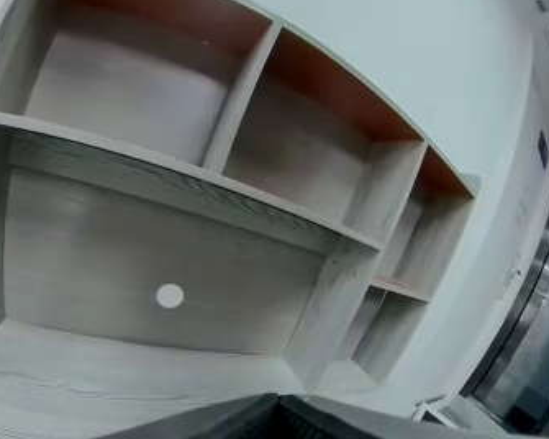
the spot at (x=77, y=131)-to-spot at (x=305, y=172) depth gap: 258 millimeters.
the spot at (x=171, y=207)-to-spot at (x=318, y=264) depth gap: 132 millimeters.
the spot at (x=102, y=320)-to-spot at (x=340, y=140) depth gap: 122 millimeters.
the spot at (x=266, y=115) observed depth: 433 millimeters.
